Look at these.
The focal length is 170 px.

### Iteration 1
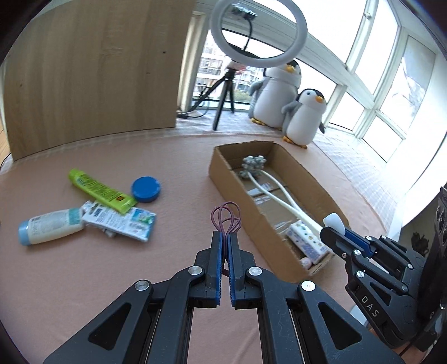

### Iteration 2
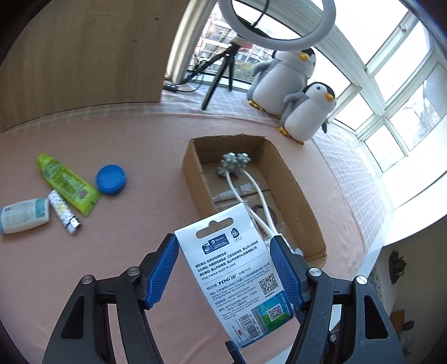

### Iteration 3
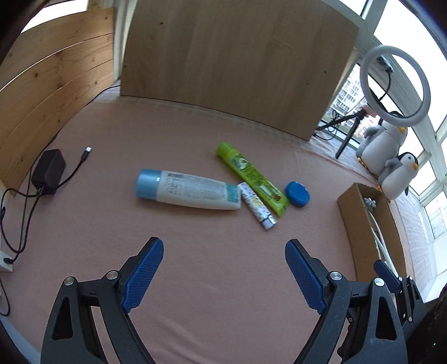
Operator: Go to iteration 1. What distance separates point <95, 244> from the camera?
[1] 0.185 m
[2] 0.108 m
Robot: [1]
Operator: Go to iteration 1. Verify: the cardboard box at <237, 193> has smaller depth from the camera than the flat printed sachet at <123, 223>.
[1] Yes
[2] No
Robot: [2]
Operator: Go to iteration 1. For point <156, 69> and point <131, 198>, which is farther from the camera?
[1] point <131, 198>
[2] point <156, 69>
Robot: [2]
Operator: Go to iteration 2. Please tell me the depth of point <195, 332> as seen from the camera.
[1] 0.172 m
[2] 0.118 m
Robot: [1]
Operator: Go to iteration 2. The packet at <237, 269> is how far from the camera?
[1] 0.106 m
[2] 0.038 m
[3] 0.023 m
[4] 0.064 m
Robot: [1]
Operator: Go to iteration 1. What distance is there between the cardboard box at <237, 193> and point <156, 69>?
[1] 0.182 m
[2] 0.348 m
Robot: [2]
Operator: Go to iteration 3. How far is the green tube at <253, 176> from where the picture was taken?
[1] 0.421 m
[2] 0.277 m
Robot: [2]
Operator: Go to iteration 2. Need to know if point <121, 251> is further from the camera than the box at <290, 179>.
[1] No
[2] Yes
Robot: [1]
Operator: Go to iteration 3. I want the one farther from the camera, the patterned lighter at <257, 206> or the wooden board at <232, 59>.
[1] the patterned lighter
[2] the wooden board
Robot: [2]
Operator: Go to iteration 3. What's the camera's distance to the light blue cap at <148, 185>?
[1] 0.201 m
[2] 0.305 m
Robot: [1]
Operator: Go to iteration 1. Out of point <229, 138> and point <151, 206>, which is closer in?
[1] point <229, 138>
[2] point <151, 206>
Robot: [2]
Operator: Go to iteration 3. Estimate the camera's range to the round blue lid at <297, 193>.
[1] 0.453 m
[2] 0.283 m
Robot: [2]
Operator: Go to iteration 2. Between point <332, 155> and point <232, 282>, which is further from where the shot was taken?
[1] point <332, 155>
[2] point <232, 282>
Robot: [1]
